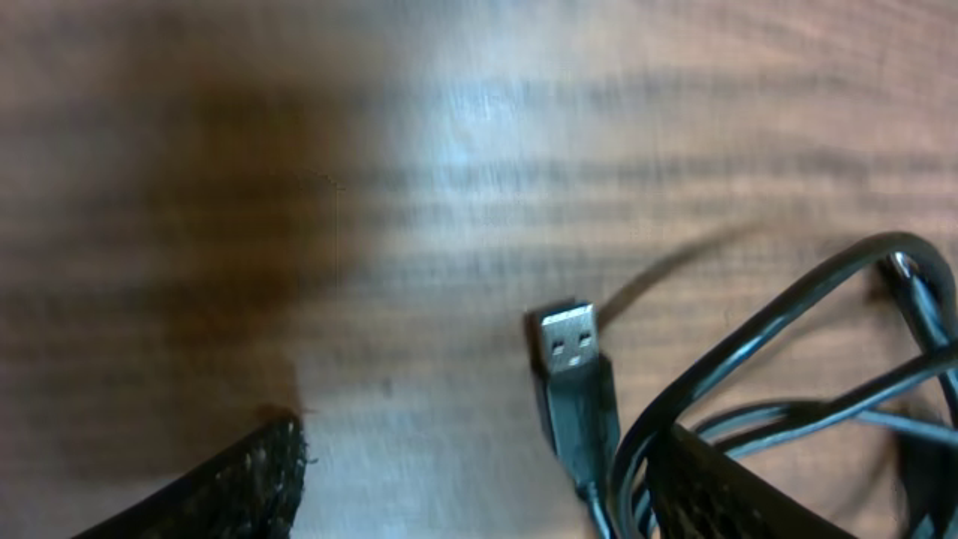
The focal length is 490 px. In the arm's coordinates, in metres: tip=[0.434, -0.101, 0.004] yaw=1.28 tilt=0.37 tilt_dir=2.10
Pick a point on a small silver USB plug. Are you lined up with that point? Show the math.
Small silver USB plug: at (569, 337)
Spot straight below the gripper: (460, 410)
Error right in the image ≈ 0.025 m
Error up in the image ≈ 0.016 m
Image right, in the arm's axes = (cos(yaw), sin(yaw)) = (cos(1.28), sin(1.28)) = (0.287, 0.958)
Image up, in the arm's axes = (-sin(yaw), cos(yaw)) = (-0.958, 0.287)
Move = error right × image right + error up × image up = 0.025 × (0.287, 0.958) + 0.016 × (-0.958, 0.287) = (-0.008, 0.029) m
Target = tip + move = (0.434, -0.101) + (-0.008, 0.029) = (0.426, -0.072) m
Length of the move = √((-0.008)² + 0.029²) = 0.030 m
Lined up (within 0.02 m)? 0.030 ≥ 0.02, so no
